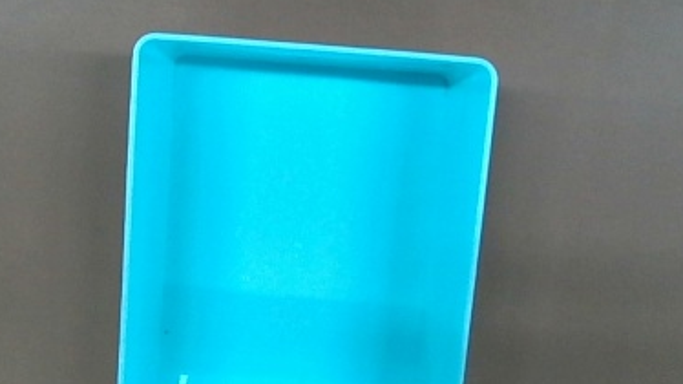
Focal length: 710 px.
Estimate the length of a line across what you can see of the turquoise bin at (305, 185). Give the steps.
Real span ~ 24.5 cm
Edges: (125, 257), (473, 284)
Span in the image = sqrt((473 - 125)**2 + (284 - 257)**2) = 349 px
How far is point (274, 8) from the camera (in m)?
0.564
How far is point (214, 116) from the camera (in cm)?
57.4
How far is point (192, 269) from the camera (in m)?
0.589
